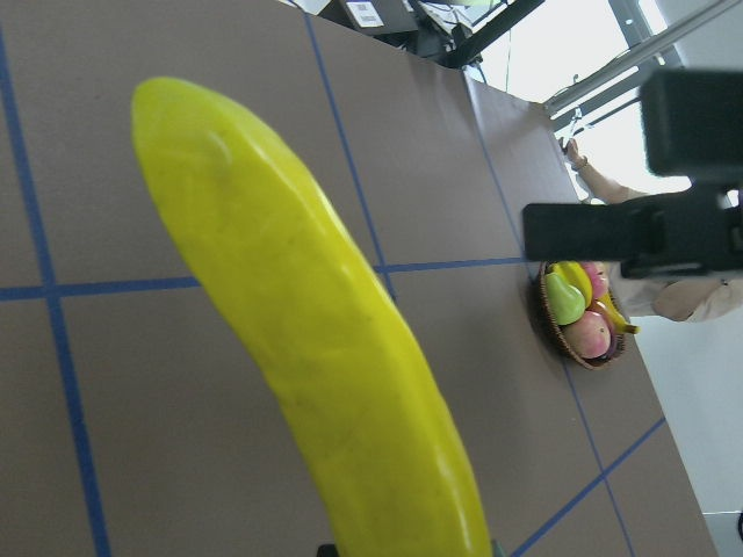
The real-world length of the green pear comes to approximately 91 mm.
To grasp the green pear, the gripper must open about 58 mm.
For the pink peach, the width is 72 mm.
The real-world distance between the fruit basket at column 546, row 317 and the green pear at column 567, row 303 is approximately 44 mm.
